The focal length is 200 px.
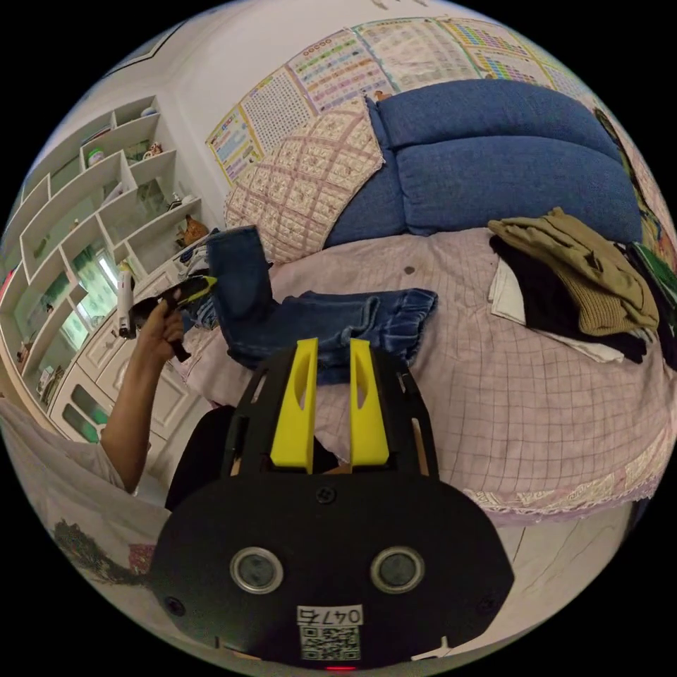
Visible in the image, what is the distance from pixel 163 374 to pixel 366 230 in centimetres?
249.2

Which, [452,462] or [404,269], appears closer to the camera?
[452,462]

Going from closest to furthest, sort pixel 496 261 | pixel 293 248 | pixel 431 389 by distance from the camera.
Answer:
pixel 431 389, pixel 496 261, pixel 293 248

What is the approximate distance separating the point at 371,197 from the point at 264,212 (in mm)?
855

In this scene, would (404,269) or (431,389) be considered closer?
(431,389)

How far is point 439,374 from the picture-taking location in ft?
1.23

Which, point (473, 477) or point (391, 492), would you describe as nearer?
point (391, 492)

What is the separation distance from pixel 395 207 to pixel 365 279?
56.2 centimetres

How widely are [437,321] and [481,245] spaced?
54.8cm

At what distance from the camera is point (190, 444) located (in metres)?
0.47

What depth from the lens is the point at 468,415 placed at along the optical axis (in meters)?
0.30

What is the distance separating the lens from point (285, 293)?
3.406 ft

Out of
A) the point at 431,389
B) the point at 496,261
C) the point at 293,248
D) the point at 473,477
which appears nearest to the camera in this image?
the point at 473,477

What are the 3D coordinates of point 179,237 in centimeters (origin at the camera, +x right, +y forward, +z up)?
(-270.5, 236.1, 177.9)

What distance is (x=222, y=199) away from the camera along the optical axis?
6.499 ft

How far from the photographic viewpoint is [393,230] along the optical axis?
103.2cm

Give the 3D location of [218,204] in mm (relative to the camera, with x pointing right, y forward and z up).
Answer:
(-1646, 1978, 1873)

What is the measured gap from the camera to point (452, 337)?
42.3cm

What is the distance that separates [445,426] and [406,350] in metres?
0.17

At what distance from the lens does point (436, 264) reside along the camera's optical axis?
67.5 centimetres

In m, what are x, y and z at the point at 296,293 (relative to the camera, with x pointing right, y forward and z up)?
(-0.226, 0.977, 0.259)

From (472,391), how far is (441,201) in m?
0.91

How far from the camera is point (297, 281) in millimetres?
1078
